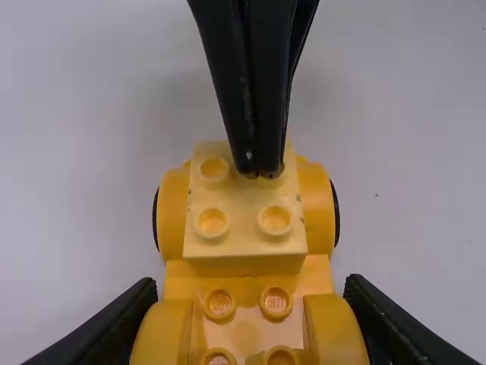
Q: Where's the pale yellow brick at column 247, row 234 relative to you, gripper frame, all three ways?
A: Move 1 mm left, 28 mm up and 7 mm back.
